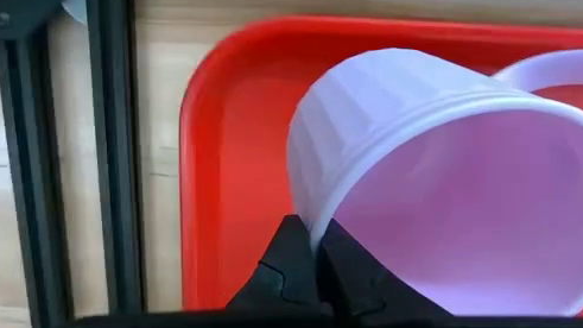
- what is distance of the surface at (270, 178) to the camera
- about 10.1 inches
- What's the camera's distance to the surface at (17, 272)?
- about 10.6 inches
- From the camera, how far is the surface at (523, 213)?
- about 5.6 inches
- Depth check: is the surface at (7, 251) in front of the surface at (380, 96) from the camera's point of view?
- no
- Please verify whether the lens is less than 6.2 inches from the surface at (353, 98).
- yes
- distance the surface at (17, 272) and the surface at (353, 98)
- about 11.0 inches
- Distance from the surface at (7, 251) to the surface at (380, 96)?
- about 11.3 inches
